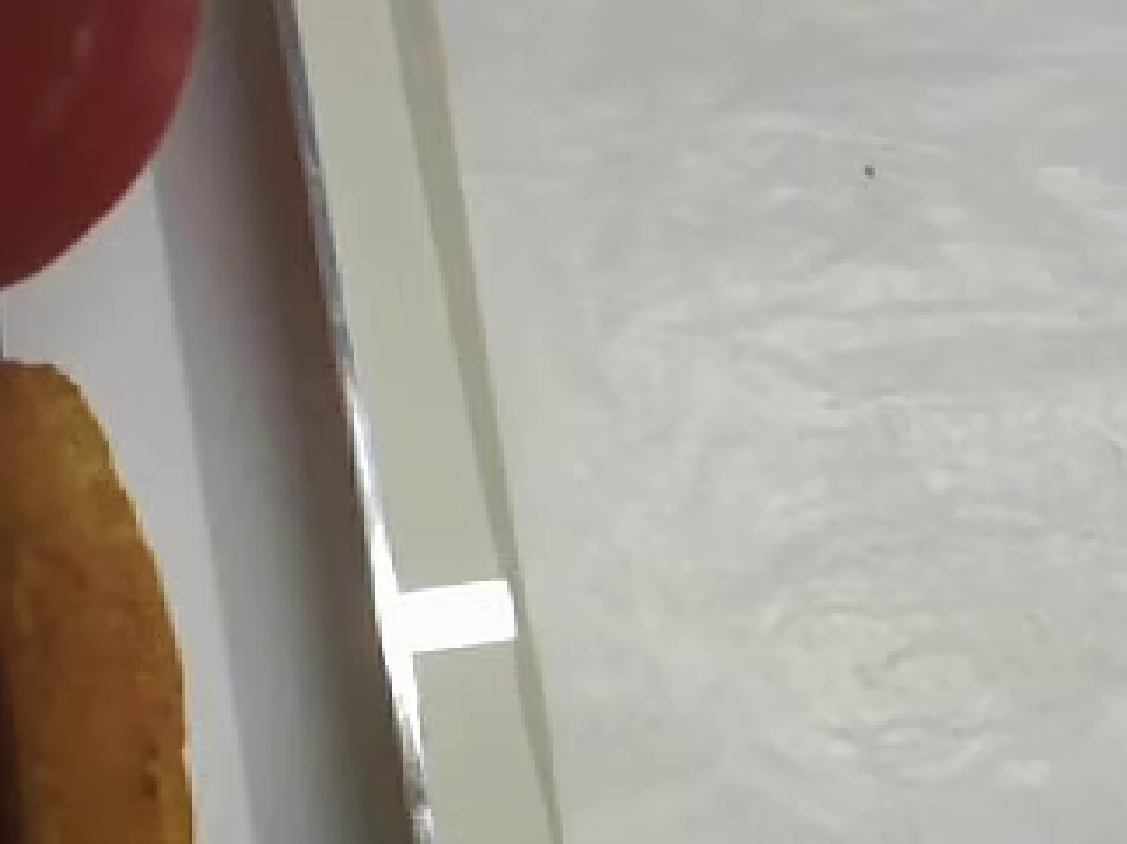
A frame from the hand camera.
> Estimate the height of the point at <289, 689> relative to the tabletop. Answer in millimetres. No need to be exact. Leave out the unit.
0
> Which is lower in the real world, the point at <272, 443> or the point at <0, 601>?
point at <272, 443>
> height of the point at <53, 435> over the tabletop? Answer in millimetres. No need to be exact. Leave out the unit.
94
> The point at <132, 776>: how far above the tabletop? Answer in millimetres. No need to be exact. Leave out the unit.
105
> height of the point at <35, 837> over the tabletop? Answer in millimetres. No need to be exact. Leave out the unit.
103
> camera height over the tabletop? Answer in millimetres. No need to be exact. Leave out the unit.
288
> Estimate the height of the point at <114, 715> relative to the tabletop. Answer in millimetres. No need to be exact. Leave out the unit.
105
